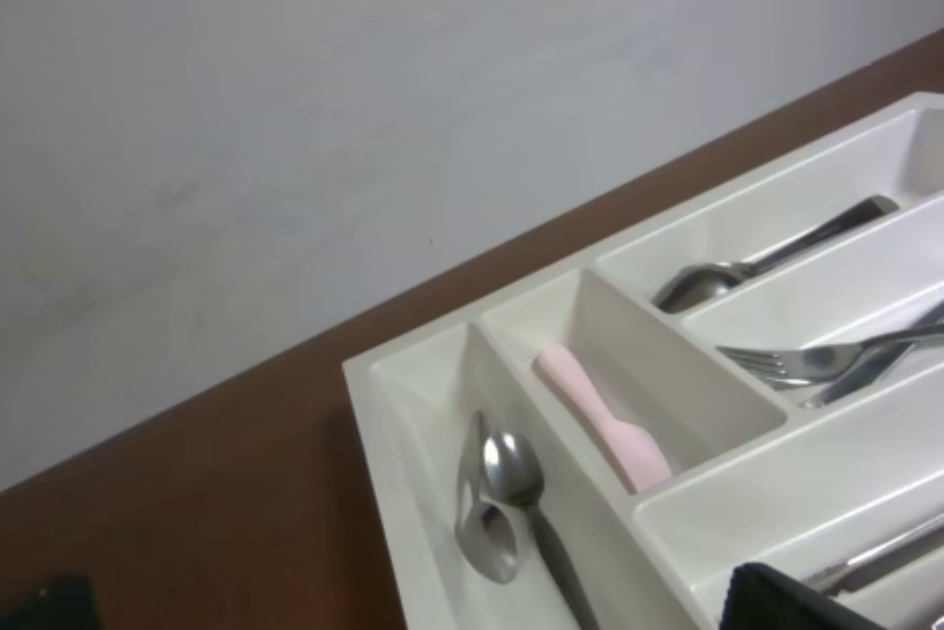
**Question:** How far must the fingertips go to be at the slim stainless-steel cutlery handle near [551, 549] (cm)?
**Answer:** 23.1

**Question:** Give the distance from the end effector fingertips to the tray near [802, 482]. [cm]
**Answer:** 22.6

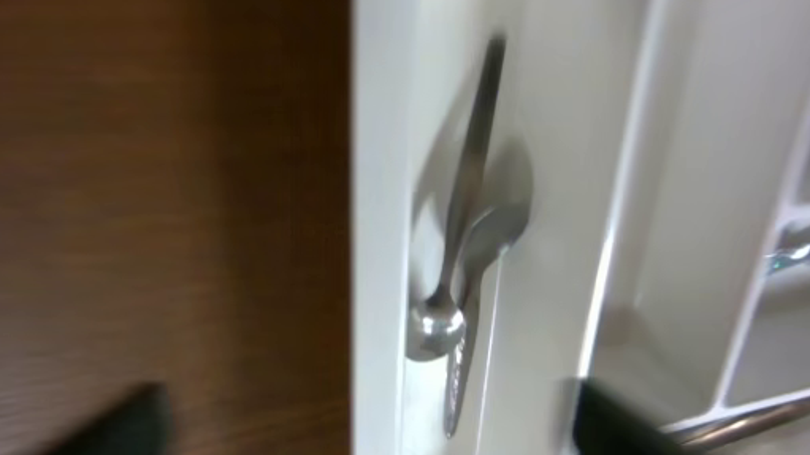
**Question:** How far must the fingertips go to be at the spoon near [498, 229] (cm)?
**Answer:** 12.8

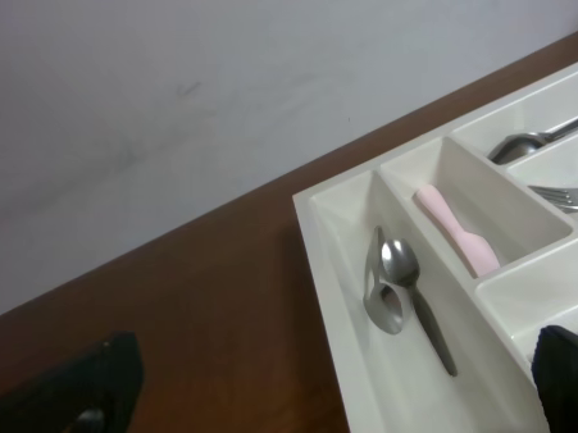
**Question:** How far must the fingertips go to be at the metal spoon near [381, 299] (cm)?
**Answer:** 24.3

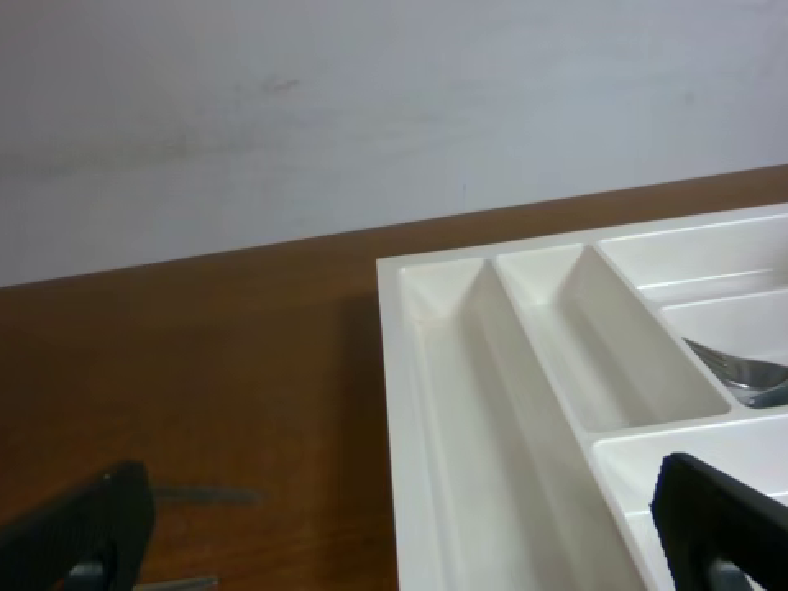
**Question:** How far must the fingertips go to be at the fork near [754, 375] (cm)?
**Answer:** 33.0

